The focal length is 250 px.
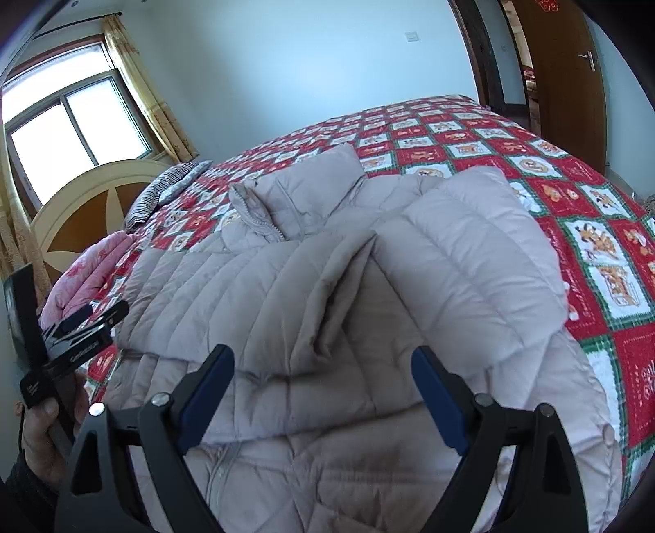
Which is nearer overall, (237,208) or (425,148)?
(237,208)

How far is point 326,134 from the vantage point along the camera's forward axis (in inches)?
31.58

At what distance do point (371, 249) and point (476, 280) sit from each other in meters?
0.096

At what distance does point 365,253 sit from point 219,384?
15.5cm

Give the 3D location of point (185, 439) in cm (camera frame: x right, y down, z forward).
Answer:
(-4.0, 4.7, 5.6)

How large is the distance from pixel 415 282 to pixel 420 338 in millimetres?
40

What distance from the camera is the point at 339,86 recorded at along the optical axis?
1598 millimetres

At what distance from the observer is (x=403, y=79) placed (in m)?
1.446

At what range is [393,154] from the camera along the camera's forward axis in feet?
1.427

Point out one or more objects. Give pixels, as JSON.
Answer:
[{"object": "red patchwork bedspread", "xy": [594, 230]}]

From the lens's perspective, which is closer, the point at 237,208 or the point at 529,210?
the point at 529,210

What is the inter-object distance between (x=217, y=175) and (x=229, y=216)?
73.7cm

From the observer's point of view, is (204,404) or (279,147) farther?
(279,147)

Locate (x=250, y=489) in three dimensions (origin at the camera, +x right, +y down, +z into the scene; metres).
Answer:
(-0.042, 0.126, 0.108)

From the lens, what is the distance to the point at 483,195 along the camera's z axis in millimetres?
163

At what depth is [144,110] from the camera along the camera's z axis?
1243 mm

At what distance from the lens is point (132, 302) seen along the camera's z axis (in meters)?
0.288

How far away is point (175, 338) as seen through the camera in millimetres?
206
